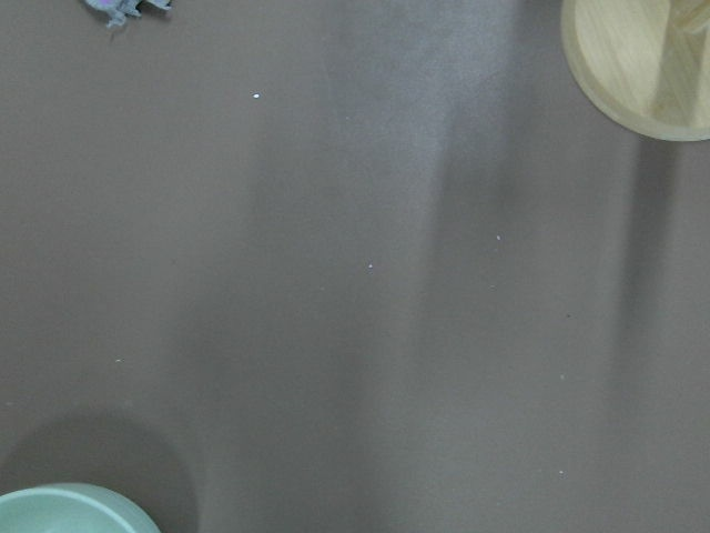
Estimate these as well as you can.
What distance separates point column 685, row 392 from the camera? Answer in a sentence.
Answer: Point column 685, row 392 has a depth from the camera of 32.0 cm.
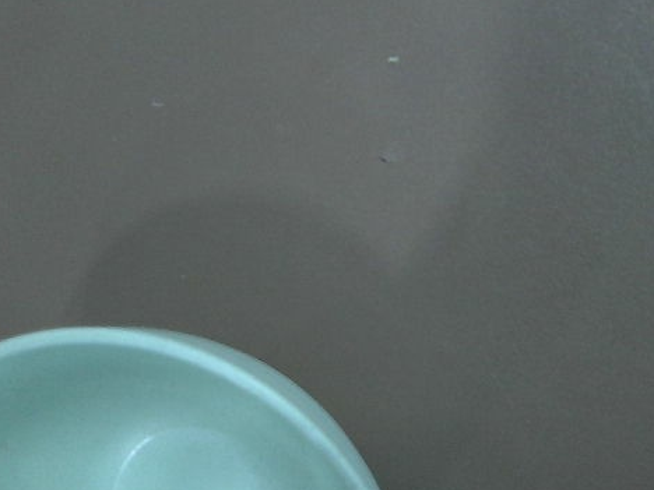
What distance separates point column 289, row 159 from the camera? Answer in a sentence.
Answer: Point column 289, row 159 has a depth from the camera of 19.9 cm.
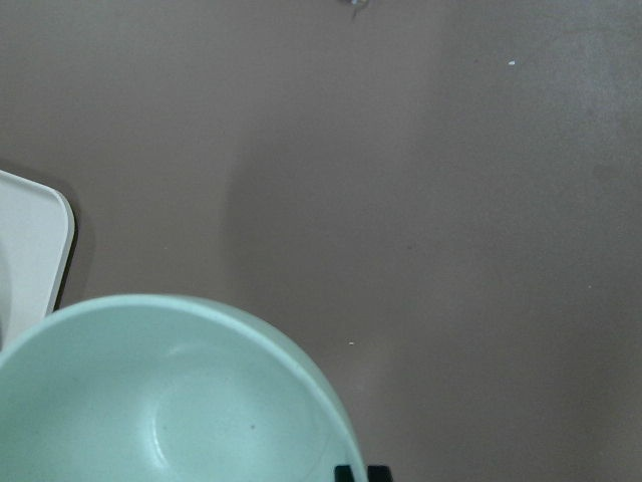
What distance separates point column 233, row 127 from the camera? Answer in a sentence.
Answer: Point column 233, row 127 has a depth from the camera of 33.6 cm.
